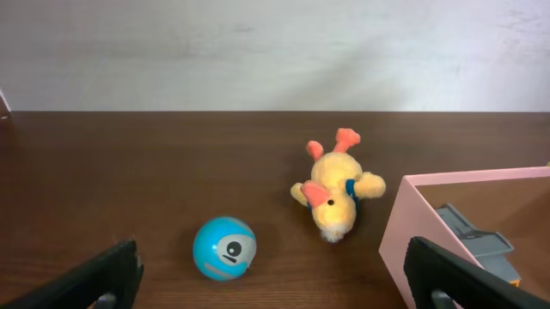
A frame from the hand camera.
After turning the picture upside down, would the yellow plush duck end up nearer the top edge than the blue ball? no
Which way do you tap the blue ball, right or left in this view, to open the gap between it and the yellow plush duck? left
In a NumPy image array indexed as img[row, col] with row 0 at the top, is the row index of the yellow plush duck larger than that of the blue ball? no
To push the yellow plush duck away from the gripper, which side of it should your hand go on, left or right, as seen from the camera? left
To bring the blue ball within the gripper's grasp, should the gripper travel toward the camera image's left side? yes
